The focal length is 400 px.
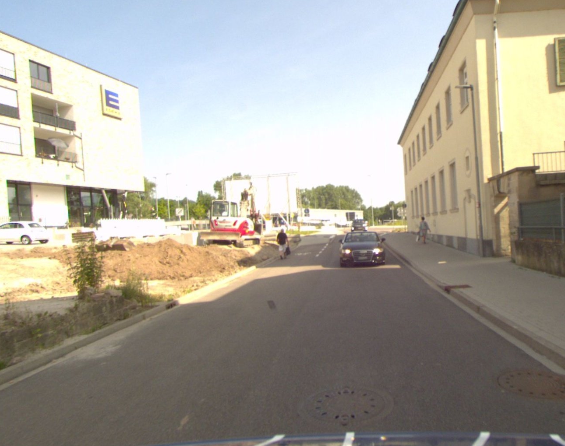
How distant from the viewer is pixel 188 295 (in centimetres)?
1151

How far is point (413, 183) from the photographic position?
101 feet

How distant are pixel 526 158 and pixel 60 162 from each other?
132 feet

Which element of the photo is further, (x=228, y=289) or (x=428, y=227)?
(x=428, y=227)

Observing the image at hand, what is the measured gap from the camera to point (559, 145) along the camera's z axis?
41.4 feet

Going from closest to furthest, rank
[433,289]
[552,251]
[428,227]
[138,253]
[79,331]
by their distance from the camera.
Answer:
[79,331], [552,251], [433,289], [138,253], [428,227]

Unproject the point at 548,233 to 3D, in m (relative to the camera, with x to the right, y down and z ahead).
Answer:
(6.63, 0.26, 8.91)

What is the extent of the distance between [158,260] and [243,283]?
3.11 metres

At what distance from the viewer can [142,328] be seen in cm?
849

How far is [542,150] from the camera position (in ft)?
42.1

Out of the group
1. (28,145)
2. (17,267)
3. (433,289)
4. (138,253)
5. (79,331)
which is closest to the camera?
(79,331)

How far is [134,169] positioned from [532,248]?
151 ft

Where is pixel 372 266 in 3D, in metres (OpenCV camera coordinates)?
(3.76, 1.75, 15.60)

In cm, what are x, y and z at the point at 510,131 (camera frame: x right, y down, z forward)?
(812, -324, 1298)

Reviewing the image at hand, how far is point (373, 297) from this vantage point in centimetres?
916

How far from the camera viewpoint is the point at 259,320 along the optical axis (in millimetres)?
7983

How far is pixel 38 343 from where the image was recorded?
6.37 metres

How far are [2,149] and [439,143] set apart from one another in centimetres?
3476

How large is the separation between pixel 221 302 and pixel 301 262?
898 centimetres

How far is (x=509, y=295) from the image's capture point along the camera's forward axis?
7.32 meters

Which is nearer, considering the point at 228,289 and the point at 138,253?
the point at 228,289

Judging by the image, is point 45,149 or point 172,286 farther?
point 45,149

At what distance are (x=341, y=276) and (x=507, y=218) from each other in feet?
20.0
